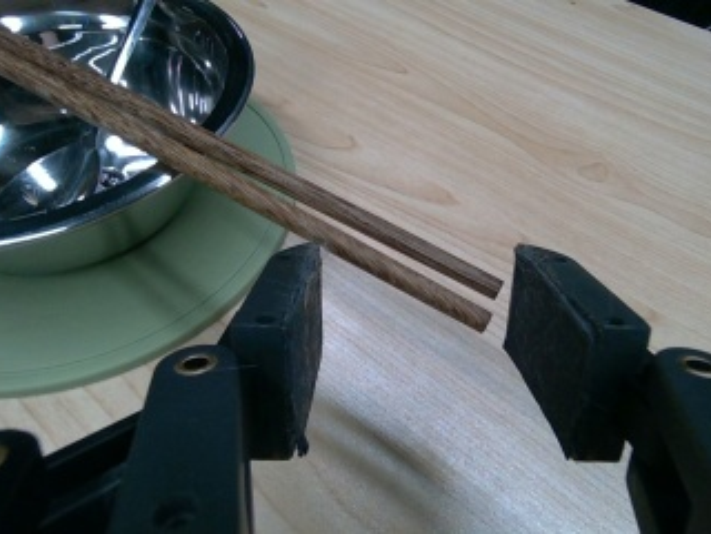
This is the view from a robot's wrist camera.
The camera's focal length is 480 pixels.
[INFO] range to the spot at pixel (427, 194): 195 mm
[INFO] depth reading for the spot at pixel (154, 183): 125 mm
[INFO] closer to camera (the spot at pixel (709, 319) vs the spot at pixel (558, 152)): The spot at pixel (709, 319)
